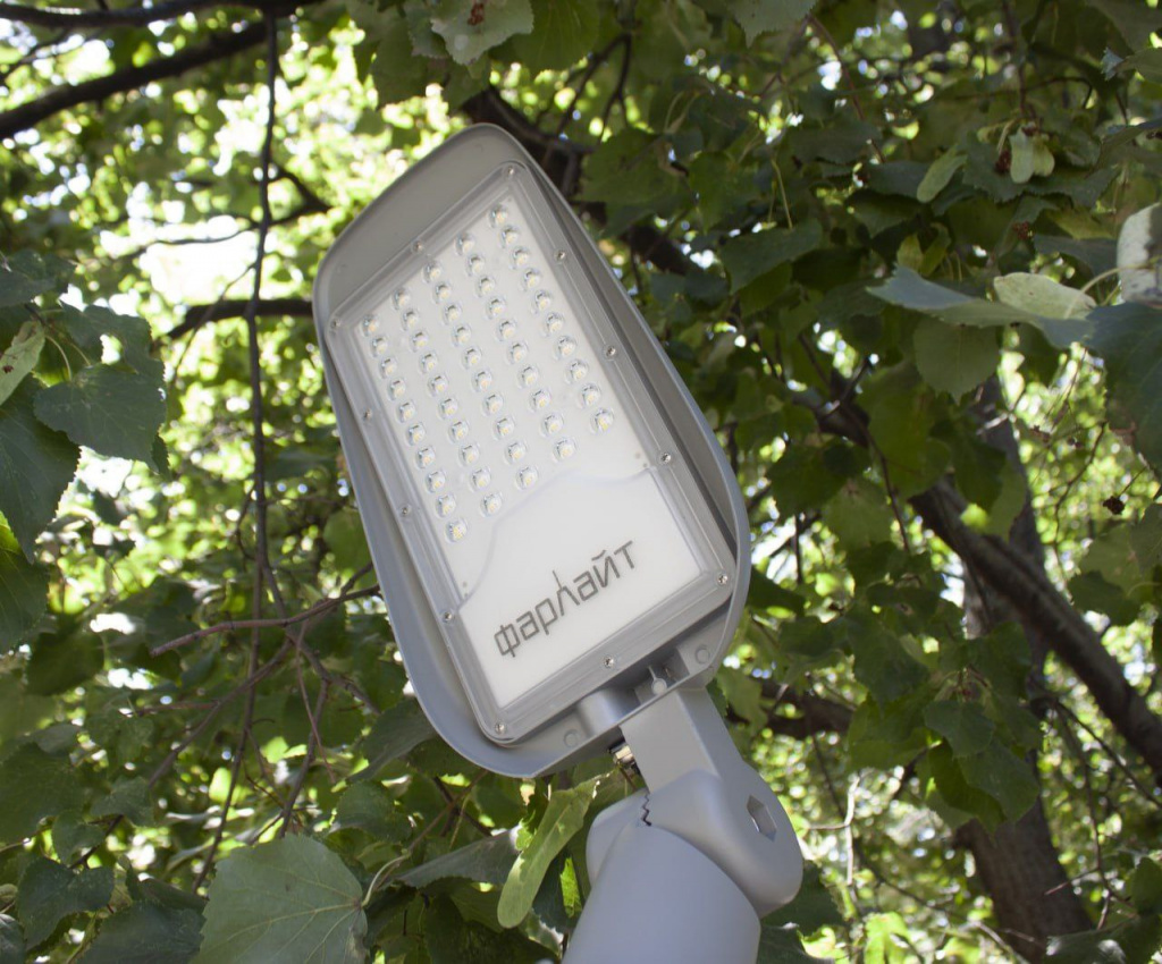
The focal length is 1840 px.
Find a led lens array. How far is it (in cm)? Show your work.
Pixel: (485, 372)
Edge pixels: (487, 209), (491, 521)
Size in the image = √((491 - 487)² + (521 - 209)²) = 312 px
Real size ≈ 17.1 cm
Distance = focal length × real size / size in the image = 1840 × 17.1 / 312 = 100.8 cm
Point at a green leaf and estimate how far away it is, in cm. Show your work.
Pixel: (544, 850)
Edge pixels: (500, 923), (594, 777)
Size in the image = √((594 - 500)² + (923 - 777)²) = 174 px
Real size ≈ 9.5 cm
Distance = focal length × real size / size in the image = 1840 × 9.5 / 174 = 100.5 cm
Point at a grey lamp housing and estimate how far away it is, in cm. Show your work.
Pixel: (384, 521)
Edge pixels: (435, 153), (601, 749)
Size in the image = √((601 - 435)² + (749 - 153)²) = 619 px
Real size ≈ 33.3 cm
Distance = focal length × real size / size in the image = 1840 × 33.3 / 619 = 99.0 cm
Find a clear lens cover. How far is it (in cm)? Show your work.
Pixel: (523, 458)
Edge pixels: (444, 216), (597, 685)
Size in the image = √((597 - 444)² + (685 - 216)²) = 493 px
Real size ≈ 26.4 cm
Distance = focal length × real size / size in the image = 1840 × 26.4 / 493 = 98.5 cm
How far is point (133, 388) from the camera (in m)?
1.187
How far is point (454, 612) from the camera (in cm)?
99.9
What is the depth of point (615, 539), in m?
0.937
